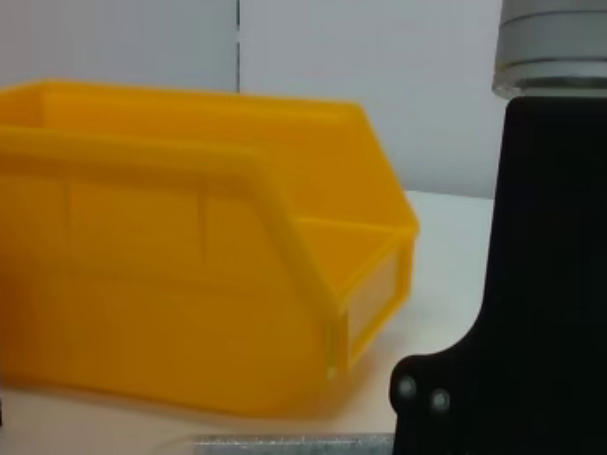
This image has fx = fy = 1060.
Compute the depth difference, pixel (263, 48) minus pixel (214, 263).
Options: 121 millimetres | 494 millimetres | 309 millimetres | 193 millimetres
494 millimetres
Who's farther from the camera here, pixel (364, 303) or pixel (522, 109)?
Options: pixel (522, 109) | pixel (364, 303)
pixel (364, 303)
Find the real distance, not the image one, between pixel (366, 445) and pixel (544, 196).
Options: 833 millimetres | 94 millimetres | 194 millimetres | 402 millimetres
194 millimetres
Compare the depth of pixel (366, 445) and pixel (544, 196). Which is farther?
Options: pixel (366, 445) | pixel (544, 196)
pixel (366, 445)
